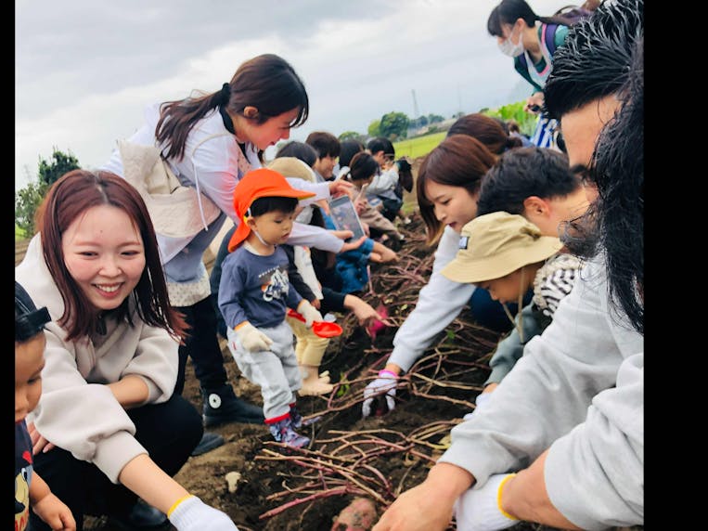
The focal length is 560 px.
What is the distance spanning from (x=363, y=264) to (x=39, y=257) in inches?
114

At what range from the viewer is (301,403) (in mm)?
2765

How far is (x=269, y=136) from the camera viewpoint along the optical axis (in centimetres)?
178

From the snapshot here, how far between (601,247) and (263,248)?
1683mm

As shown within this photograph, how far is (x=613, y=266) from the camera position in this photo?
80 cm

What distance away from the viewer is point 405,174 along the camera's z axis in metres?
6.47

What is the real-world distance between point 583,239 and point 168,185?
96 cm

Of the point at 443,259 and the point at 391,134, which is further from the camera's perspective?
the point at 391,134

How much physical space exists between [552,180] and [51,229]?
5.20 ft

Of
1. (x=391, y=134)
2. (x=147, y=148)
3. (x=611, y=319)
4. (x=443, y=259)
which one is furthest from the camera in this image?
(x=391, y=134)

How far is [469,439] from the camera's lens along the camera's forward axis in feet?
3.66

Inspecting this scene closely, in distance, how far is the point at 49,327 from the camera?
1055 millimetres

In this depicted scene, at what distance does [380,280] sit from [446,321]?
2.04m

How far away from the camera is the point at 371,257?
3.49 meters

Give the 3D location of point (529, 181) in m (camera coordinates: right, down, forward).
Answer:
(0.59, -0.29, 1.92)

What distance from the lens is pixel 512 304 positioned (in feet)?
7.80

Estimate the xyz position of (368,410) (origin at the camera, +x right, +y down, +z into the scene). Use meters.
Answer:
(0.06, 0.58, 2.25)

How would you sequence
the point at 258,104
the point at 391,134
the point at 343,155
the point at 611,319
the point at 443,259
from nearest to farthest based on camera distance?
1. the point at 611,319
2. the point at 258,104
3. the point at 443,259
4. the point at 343,155
5. the point at 391,134

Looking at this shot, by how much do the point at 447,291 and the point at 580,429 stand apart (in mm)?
1380

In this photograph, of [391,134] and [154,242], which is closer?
[154,242]

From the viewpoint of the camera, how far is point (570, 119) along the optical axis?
3.52 feet

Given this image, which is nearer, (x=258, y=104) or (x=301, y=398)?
(x=258, y=104)

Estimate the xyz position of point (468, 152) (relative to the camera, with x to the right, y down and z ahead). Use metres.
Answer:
(0.46, -0.45, 2.26)
